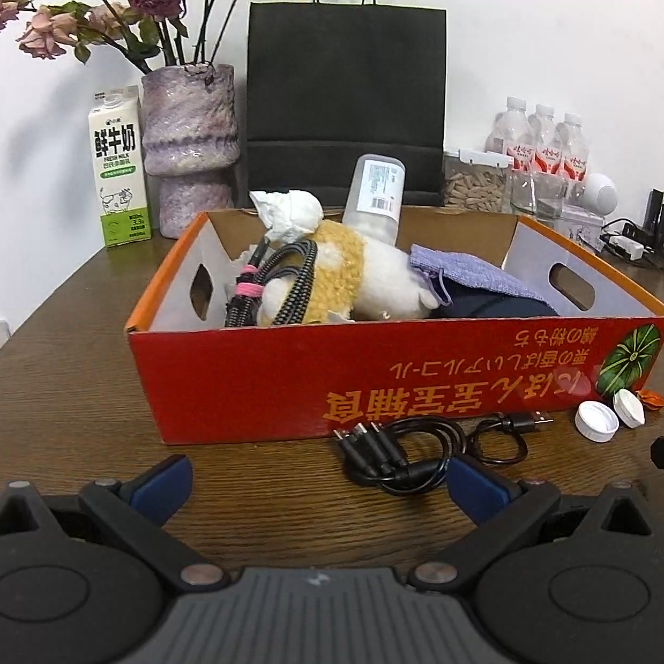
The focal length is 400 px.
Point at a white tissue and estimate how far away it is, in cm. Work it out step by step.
Position in the image: (289, 216)
Opposite edges: (260, 217), (323, 215)
Span in the image = √((323 - 260)² + (217 - 215)²) = 63 px
Real span ≈ 4.0 cm
Distance = focal length · real span / span in the image = 400 · 4.0 / 63 = 25.4 cm
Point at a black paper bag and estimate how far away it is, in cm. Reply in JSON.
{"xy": [343, 83], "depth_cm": 41.2}
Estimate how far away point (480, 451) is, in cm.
19.6
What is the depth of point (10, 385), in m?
0.24
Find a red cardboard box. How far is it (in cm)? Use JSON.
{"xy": [215, 383], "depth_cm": 17.7}
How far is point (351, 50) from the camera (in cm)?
38.7
